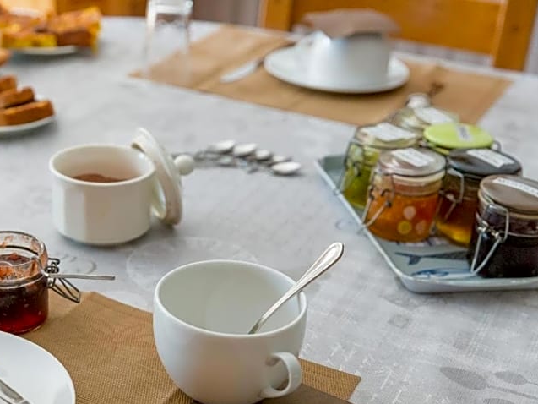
The span of the white ceramic cup at (222,331) from edge to edge is 10.1 cm.
